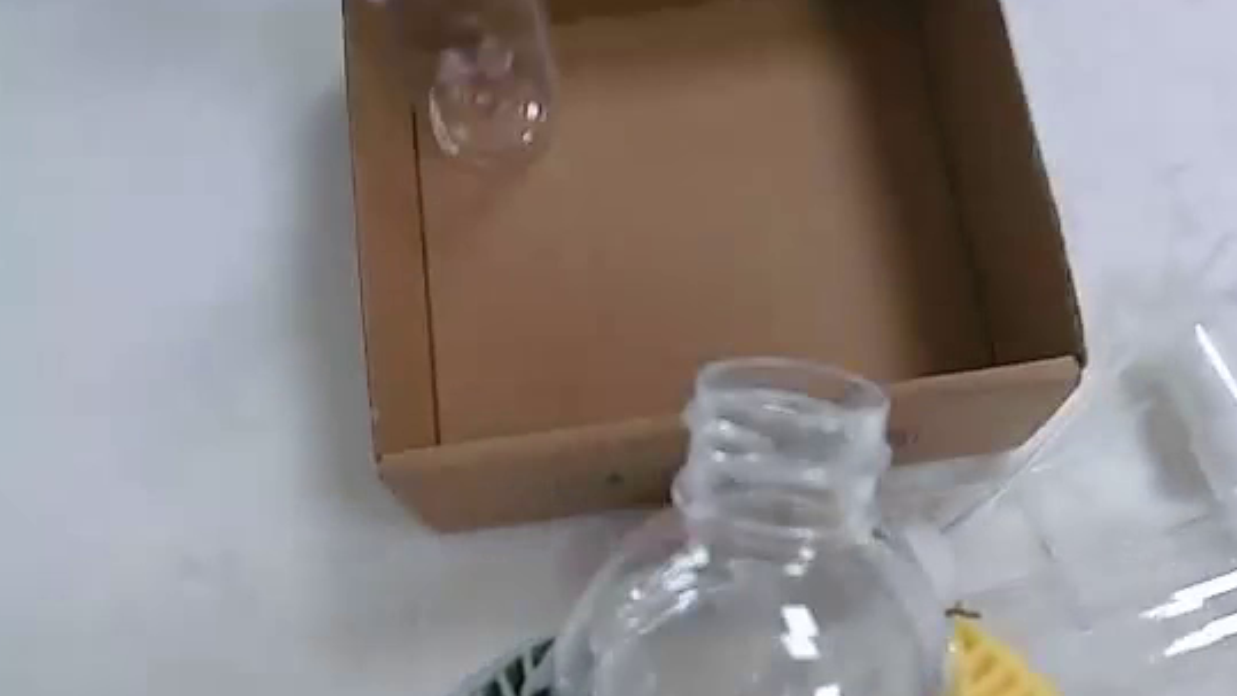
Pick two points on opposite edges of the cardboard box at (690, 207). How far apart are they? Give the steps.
Physical size ≈ 15.9 cm
Opposite edges: (360, 253), (1037, 160)
Size in the image = √((1037 - 360)² + (253 - 160)²) = 683 px
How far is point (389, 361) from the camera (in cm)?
24.2
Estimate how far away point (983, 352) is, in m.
0.280
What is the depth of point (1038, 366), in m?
0.229
